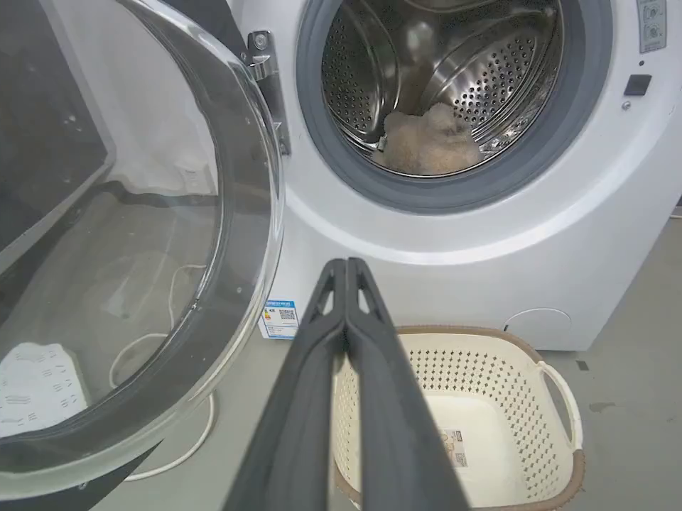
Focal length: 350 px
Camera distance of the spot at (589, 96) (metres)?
0.360

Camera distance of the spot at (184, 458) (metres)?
0.556

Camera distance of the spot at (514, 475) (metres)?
0.481

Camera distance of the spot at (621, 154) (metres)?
0.394

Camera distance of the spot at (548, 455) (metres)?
0.425

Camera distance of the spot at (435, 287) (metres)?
0.543

